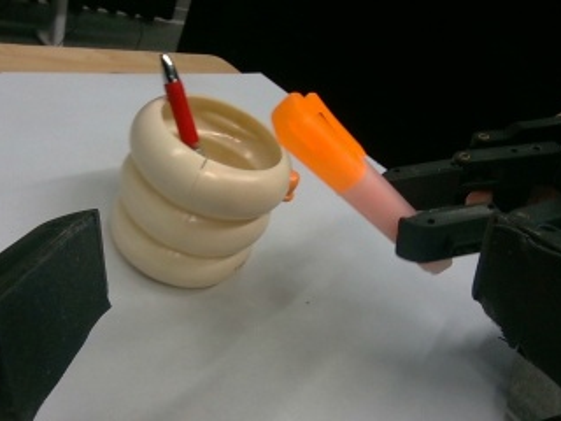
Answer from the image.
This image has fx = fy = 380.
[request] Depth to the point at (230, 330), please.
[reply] 24.7 cm
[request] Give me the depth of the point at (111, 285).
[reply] 23.0 cm
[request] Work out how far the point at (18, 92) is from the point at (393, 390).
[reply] 39.5 cm
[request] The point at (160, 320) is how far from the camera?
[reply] 22.9 cm
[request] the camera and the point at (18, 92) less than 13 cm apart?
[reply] no
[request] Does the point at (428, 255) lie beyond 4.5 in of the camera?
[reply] yes
